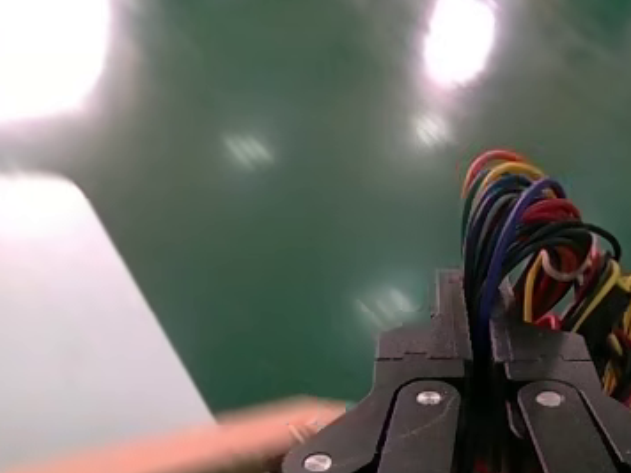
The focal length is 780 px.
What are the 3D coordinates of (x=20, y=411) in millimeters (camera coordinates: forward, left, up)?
(846, 305, -186)

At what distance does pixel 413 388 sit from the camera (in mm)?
118

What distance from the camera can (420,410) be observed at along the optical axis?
0.365 feet

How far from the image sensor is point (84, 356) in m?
0.92

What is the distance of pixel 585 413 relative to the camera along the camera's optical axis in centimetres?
10.6

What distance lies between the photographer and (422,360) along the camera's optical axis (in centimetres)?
12.7

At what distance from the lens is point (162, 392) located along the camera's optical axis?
2.945 feet

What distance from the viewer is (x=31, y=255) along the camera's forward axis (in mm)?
1041

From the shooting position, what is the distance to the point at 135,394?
88.9 cm

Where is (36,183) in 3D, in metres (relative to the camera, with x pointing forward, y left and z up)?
(1.165, 0.389, 0.073)
